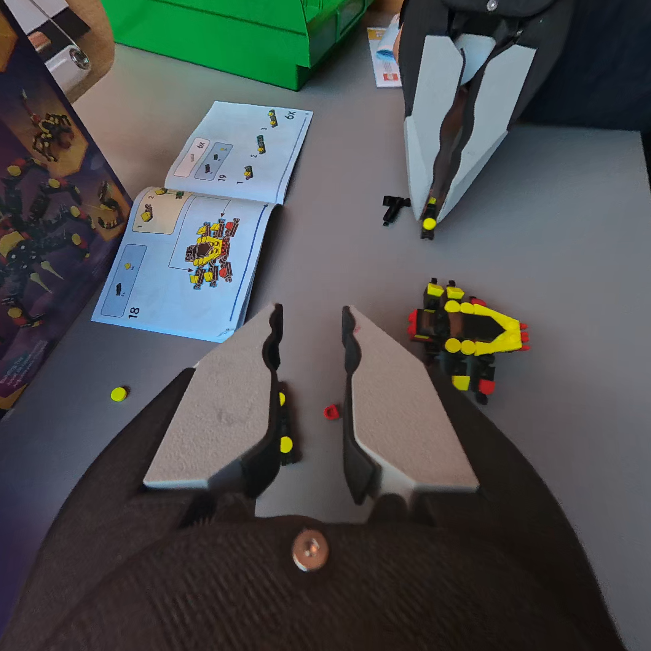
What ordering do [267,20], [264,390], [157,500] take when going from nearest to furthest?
[157,500], [264,390], [267,20]

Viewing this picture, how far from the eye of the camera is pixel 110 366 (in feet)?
0.608

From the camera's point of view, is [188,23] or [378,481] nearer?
[378,481]

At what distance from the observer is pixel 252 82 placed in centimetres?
33.9

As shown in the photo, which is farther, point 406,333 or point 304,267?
point 304,267

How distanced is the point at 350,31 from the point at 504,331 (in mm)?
431

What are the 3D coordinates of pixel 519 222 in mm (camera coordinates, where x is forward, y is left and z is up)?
(250, -152, 80)

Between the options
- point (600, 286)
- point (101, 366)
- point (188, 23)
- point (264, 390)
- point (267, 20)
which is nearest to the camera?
point (264, 390)

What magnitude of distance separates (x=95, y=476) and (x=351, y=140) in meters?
0.318

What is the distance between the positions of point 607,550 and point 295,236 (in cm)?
25.5

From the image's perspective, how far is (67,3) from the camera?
0.227 metres

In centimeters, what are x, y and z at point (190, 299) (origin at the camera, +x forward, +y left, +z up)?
(20.1, 9.0, 1.7)

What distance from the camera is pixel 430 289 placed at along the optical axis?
19.4 centimetres

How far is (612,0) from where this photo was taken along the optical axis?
9.90 inches

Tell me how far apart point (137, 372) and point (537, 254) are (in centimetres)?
29.0

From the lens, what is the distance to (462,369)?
0.581 ft

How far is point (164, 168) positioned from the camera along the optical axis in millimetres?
272

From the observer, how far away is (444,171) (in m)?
0.271

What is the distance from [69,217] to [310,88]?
0.916 ft

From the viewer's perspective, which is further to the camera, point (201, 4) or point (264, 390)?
point (201, 4)

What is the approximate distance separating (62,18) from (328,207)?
9.04 inches

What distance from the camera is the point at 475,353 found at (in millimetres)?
170

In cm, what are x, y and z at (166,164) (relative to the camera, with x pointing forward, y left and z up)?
(27.5, 14.2, 14.3)
